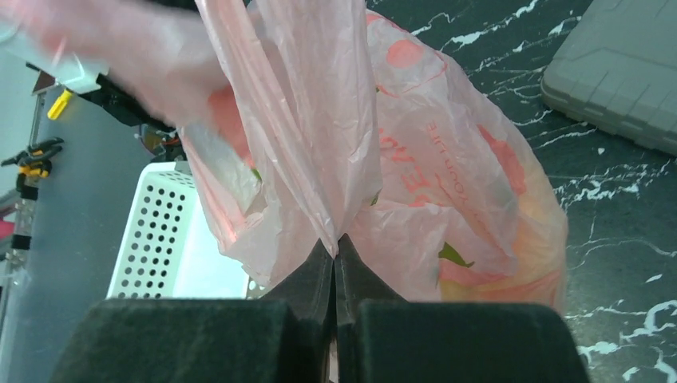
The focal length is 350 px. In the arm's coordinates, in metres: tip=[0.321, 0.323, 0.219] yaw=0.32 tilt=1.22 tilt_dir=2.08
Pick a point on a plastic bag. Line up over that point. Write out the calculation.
Plastic bag: pixel (461, 227)
Going straight down, the gripper lands at: (428, 271)
Offset right in the image ≈ 0.049 m
Offset up in the image ≈ 0.012 m
Image right, in the arm's axes = (cos(yaw), sin(yaw)) = (cos(0.32), sin(0.32)) = (0.949, 0.315)
Image up, in the arm's axes = (-sin(yaw), cos(yaw)) = (-0.315, 0.949)
Move = offset right × image right + offset up × image up = 0.049 × (0.949, 0.315) + 0.012 × (-0.315, 0.949) = (0.043, 0.027) m
Goal = tip + move = (0.321, 0.323) + (0.043, 0.027) = (0.364, 0.350) m
Length of the move = √(0.043² + 0.027²) = 0.051 m
Lined up before moving (within 0.02 m)? 0.051 ≥ 0.02, so no
